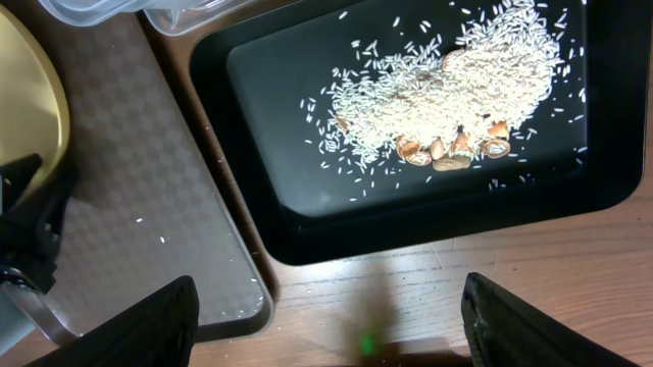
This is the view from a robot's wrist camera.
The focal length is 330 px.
Q: Before grasping the black tray @ x=263, y=61, what lateral and vertical alignment move is needed?
A: 4.7 cm left, then 5.0 cm up
Q: What's the remaining forward stroke to the black tray @ x=263, y=61?
A: 19.4 cm
